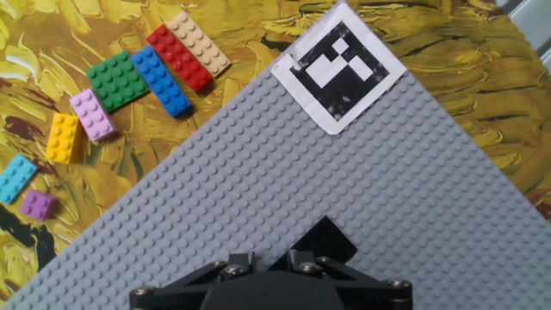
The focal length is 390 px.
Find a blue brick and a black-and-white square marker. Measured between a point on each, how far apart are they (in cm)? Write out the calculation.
Blue brick: pixel (150, 65), depth ≈ 26.4 cm
Black-and-white square marker: pixel (337, 69), depth ≈ 27.5 cm
Gap in the image plane ≈ 12.9 cm
Depth gap = 27.5 - 26.4 = 1.1 cm
Distance = √(gap in the image plane² + depth gap²) = √(12.9² + 1.1²) = 12.9 cm
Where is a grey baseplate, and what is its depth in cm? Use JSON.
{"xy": [446, 231], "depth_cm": 27.4}
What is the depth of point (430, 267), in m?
0.272
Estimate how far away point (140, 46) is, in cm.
27.3
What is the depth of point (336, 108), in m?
0.274
